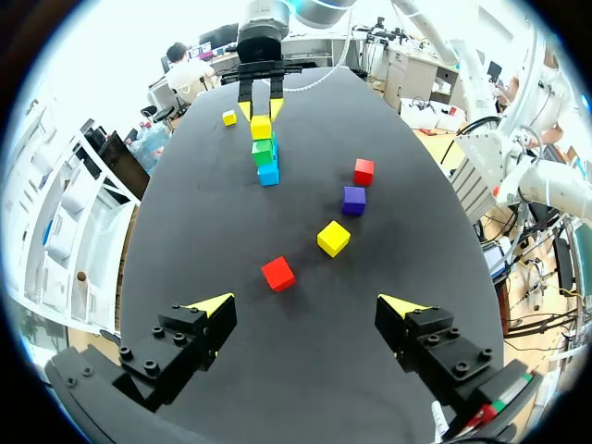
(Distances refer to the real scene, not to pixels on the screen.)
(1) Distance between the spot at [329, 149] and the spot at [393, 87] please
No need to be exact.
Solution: roughly 206 cm
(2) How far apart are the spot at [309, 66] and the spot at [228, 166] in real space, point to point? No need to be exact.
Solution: roughly 282 cm
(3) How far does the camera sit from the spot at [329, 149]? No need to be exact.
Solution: roughly 36 cm
